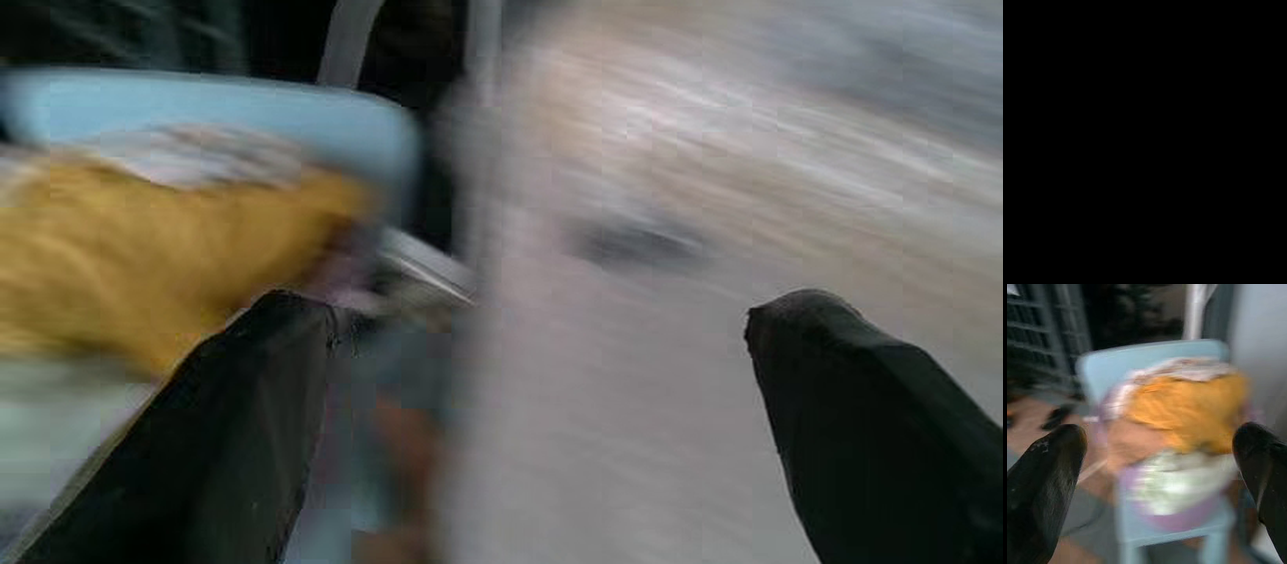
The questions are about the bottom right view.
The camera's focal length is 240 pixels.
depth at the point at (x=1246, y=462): 0.090 m.
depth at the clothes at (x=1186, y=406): 0.376 m.
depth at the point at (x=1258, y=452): 0.080 m.
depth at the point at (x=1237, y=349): 0.919 m.
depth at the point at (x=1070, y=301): 1.122 m.
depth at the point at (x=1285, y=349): 0.855 m.
